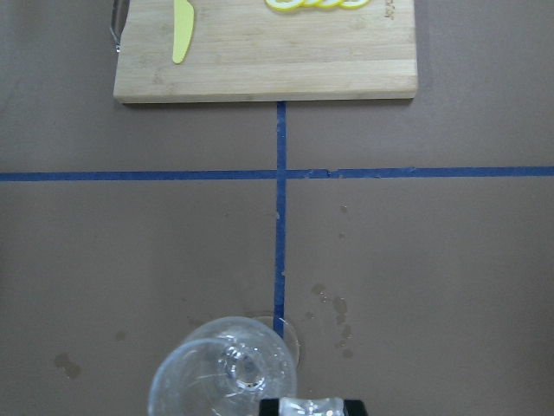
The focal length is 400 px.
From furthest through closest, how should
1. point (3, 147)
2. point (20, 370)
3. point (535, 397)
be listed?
point (3, 147), point (20, 370), point (535, 397)

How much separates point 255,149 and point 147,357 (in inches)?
9.42

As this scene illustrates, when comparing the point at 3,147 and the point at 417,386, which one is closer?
the point at 417,386

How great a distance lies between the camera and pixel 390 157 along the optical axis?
41.6cm

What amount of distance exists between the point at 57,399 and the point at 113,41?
0.403m

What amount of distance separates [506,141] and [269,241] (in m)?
0.262

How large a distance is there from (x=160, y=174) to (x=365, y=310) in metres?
0.258

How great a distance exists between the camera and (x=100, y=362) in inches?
15.78

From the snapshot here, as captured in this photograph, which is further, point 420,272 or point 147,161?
point 147,161

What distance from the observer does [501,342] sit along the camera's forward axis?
0.367 meters

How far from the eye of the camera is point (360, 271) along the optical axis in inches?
15.52

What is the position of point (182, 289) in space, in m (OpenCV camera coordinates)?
(-0.098, 0.084, 0.409)

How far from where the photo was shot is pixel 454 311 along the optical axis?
0.378 m

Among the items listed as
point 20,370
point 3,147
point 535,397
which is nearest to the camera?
point 535,397

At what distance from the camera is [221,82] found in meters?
0.436

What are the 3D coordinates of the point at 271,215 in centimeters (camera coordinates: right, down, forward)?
(-0.7, 0.9, 41.6)

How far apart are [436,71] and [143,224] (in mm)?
356

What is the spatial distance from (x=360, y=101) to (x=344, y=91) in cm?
2.4

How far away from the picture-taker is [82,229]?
0.434 m

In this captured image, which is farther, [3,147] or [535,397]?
[3,147]

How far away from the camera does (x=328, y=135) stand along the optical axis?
0.429m

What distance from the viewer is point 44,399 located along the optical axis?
1.306 feet

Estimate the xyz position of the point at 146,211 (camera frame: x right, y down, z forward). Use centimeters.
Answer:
(-14.1, 0.6, 43.1)
